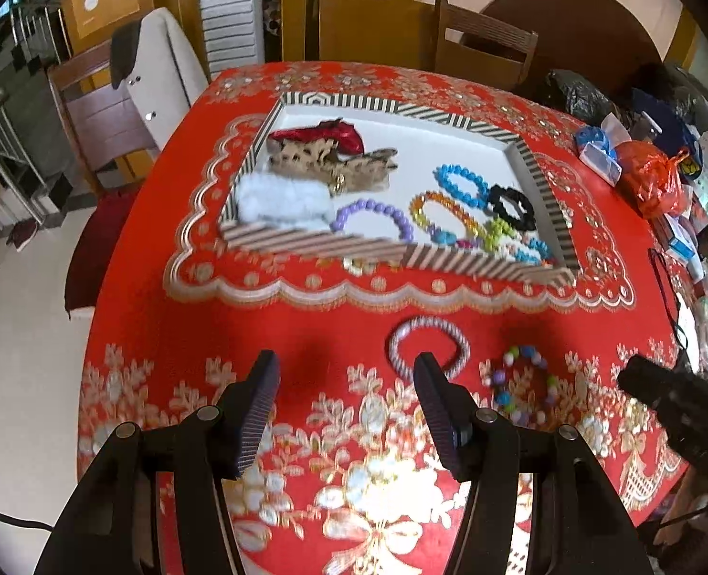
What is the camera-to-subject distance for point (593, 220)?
0.326 metres

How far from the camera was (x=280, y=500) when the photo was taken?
153 mm

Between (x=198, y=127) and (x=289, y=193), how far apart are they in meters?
0.238

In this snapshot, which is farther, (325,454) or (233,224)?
(233,224)

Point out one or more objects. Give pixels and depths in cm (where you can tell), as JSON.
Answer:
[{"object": "striped tray", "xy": [397, 256], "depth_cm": 22.6}, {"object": "orange bead bracelet", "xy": [445, 215]}, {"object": "red bow", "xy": [325, 136]}, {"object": "red tablecloth", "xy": [301, 320], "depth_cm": 21.4}, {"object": "leopard-print clip", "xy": [335, 165], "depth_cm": 25.3}, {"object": "multicoloured bead bracelet", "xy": [523, 382]}]

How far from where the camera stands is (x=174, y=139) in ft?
1.009

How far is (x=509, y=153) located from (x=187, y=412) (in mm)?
471

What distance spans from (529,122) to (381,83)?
0.994 ft

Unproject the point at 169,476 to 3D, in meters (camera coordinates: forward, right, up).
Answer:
(0.146, -0.131, -0.136)

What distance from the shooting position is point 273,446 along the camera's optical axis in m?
0.170

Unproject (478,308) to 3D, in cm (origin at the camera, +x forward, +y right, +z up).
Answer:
(23.4, 10.5, -1.8)

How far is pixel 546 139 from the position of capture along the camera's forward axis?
0.418 metres

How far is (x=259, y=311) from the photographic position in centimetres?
21.3

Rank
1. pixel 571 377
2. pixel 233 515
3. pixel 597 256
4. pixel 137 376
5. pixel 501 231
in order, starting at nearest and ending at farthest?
1. pixel 233 515
2. pixel 137 376
3. pixel 571 377
4. pixel 501 231
5. pixel 597 256

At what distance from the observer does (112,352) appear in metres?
0.179

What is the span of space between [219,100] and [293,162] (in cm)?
29.0

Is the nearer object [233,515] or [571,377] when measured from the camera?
[233,515]

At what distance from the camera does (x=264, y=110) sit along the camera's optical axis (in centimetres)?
34.4
